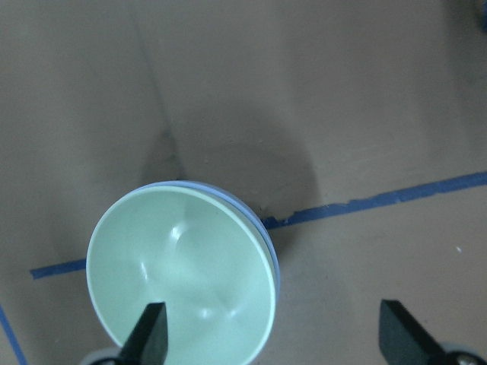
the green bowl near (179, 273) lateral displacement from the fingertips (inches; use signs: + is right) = -3
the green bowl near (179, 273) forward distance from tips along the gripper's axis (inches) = 5
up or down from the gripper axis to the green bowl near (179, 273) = down
